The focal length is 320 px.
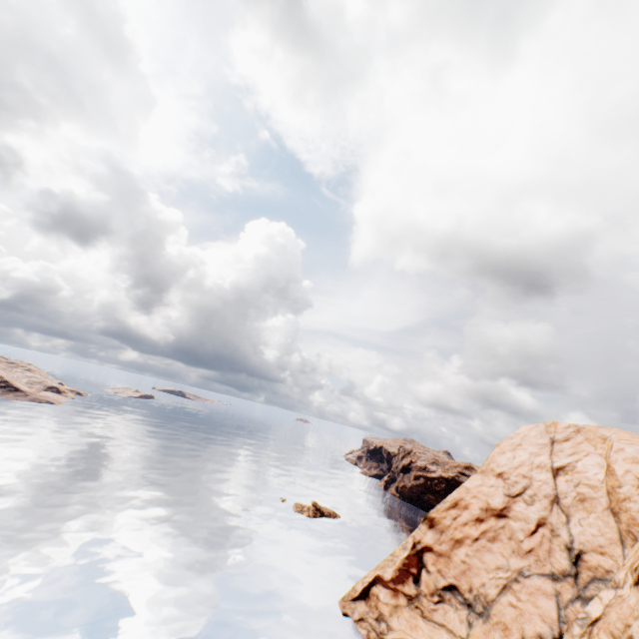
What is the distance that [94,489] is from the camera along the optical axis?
176ft

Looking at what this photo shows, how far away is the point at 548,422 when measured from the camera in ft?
145

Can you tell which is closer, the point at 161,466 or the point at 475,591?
the point at 475,591

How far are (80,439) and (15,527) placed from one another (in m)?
47.2

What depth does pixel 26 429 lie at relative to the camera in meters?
76.9

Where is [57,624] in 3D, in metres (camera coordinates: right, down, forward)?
(-22.01, 25.61, 26.83)

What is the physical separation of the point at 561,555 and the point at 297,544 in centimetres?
3682

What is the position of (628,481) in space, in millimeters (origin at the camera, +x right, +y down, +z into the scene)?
(27550, 14465, 28484)

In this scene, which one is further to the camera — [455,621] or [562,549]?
[455,621]

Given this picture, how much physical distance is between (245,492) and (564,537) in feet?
192

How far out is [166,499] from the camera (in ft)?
186

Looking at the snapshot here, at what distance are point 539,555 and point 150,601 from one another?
39745 mm

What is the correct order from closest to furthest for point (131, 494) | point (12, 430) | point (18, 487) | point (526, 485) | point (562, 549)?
1. point (562, 549)
2. point (526, 485)
3. point (18, 487)
4. point (131, 494)
5. point (12, 430)

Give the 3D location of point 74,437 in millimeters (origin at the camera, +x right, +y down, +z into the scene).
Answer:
(-61327, 29602, 79938)

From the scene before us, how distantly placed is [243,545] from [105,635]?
22624 mm

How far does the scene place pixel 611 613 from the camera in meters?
17.1

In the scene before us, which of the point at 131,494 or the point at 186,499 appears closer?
the point at 131,494

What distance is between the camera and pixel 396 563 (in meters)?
40.9

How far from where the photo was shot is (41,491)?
48.6 m

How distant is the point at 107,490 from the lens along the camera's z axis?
54.6m

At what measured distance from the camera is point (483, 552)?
37.4 meters

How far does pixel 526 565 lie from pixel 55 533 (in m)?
54.1

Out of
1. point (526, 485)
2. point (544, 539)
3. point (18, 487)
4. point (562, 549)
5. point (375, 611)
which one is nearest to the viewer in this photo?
point (562, 549)
